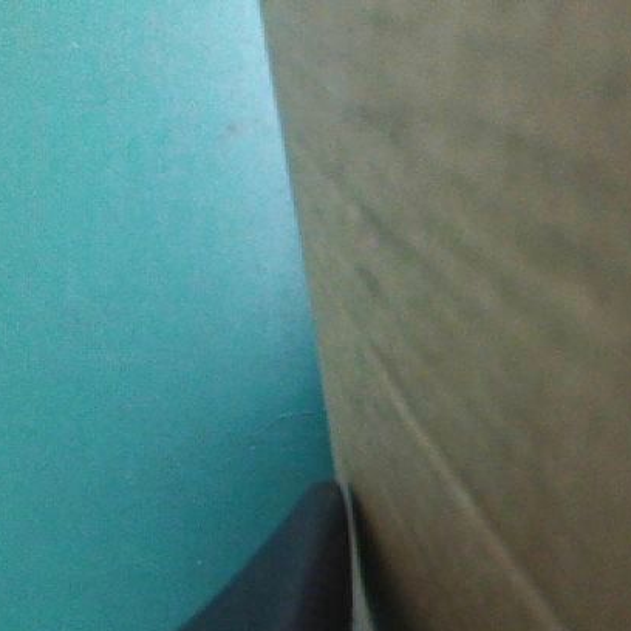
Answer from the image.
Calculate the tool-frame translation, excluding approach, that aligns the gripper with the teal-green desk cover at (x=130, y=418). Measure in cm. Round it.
Go 9 cm to the left and 3 cm down.
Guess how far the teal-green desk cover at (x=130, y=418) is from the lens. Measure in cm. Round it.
Estimated at 22 cm.
